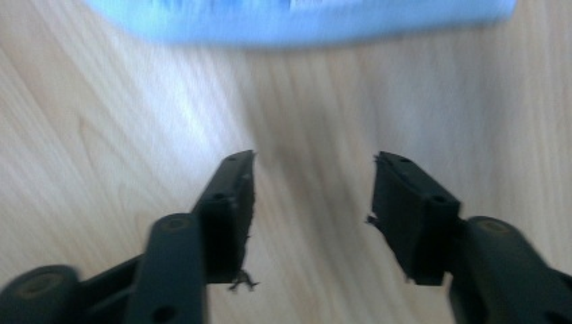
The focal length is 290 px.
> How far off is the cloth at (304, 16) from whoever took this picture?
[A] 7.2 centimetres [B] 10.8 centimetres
B
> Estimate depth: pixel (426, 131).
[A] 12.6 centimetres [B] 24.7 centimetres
A
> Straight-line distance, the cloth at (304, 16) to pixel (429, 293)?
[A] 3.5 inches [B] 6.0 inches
B
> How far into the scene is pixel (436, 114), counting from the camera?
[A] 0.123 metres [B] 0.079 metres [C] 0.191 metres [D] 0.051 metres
A
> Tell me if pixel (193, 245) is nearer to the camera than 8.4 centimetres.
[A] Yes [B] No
A
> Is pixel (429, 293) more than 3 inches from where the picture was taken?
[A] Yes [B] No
A
